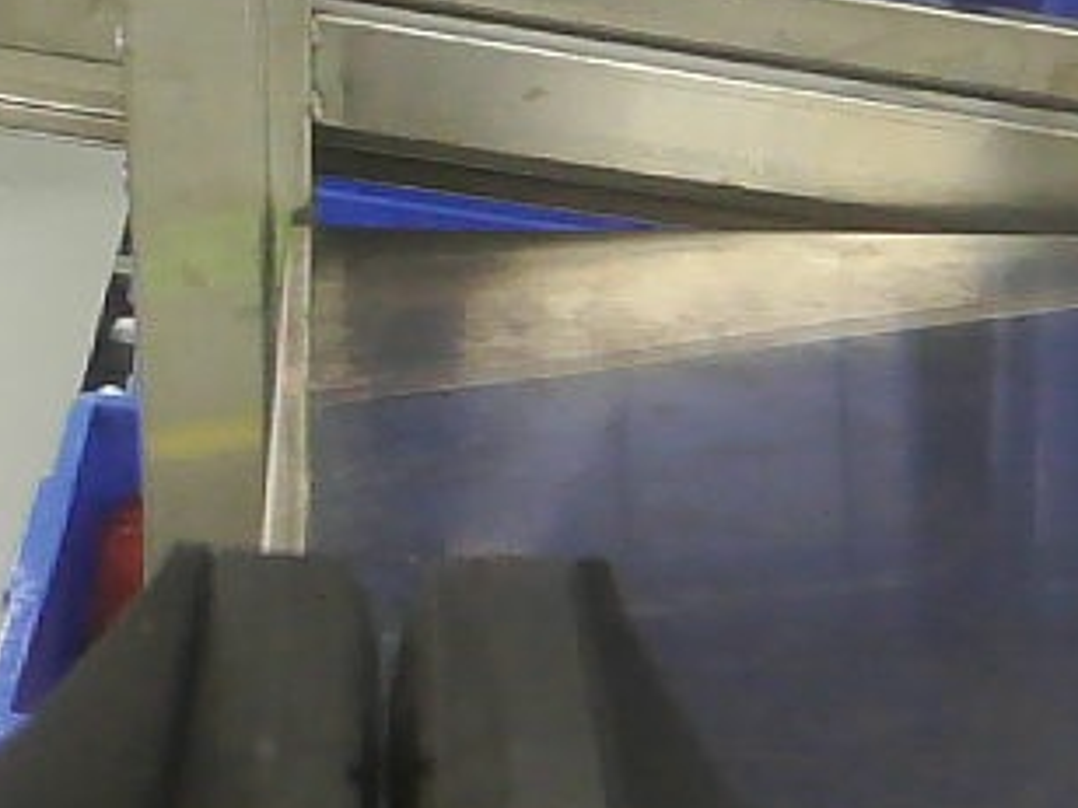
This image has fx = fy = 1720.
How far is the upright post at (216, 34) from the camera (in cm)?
57.6
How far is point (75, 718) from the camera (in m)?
0.10
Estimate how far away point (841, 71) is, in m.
0.64
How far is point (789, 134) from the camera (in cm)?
61.7
